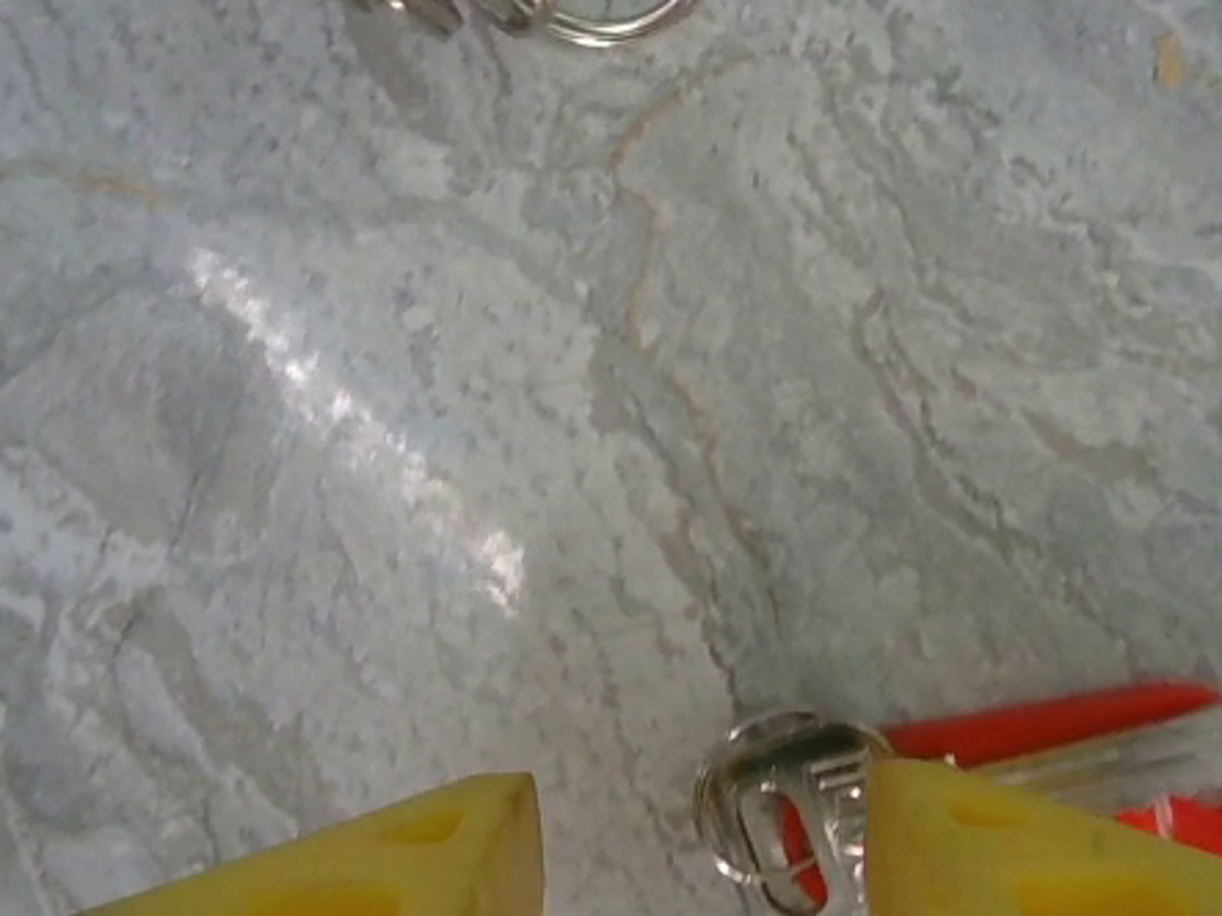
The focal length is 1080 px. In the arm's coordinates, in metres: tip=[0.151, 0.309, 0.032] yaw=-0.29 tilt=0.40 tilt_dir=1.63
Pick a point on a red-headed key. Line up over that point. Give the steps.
Red-headed key: pixel (1063, 768)
Going straight down, the gripper lands at: (728, 744)
Error right in the image ~ 0.034 m
Error up in the image ~ -0.001 m
Image right, in the arm's axes = (cos(yaw), sin(yaw)) = (cos(-0.29), sin(-0.29)) = (0.958, -0.286)
Image up, in the arm's axes = (-sin(yaw), cos(yaw)) = (0.286, 0.958)
Move = error right * image right + error up * image up = 0.034 * (0.958, -0.286) + (-0.001) * (0.286, 0.958) = (0.032, -0.011) m
Target = tip + move = (0.151, 0.309) + (0.032, -0.011) = (0.183, 0.298) m
Length of the move = sqrt(0.032**2 + (-0.011)**2) = 0.034 m
Lined up already (within 0.02 m)? 0.034 >= 0.02, so no
